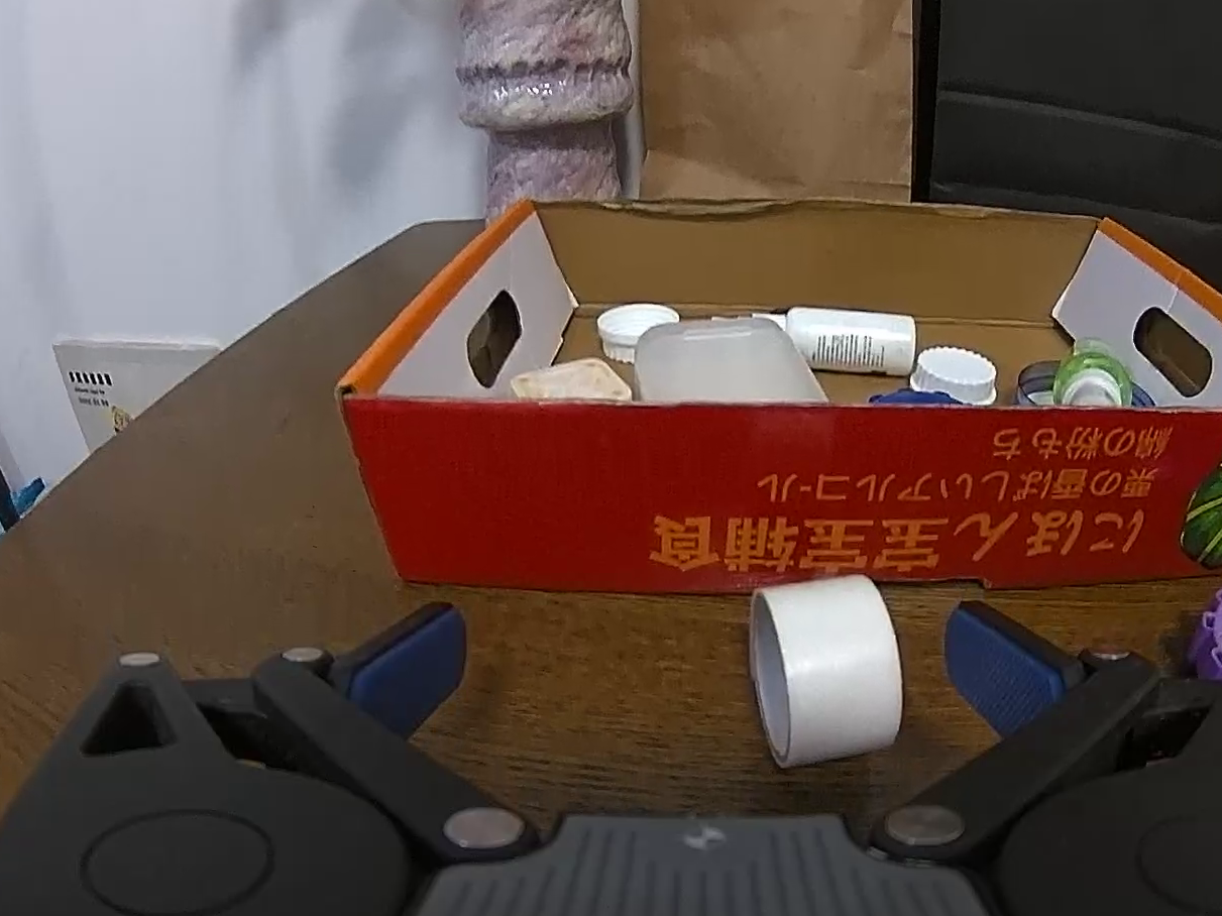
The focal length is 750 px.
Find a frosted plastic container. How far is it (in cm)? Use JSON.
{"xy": [698, 357], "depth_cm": 28.3}
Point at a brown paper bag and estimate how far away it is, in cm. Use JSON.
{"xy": [776, 11], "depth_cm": 48.6}
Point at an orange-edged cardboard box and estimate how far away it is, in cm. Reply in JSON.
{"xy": [496, 489], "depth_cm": 20.8}
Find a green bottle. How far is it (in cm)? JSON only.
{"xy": [1091, 375], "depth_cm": 24.7}
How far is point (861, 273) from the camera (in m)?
0.409
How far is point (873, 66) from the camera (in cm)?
48.8
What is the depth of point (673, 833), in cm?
5.9
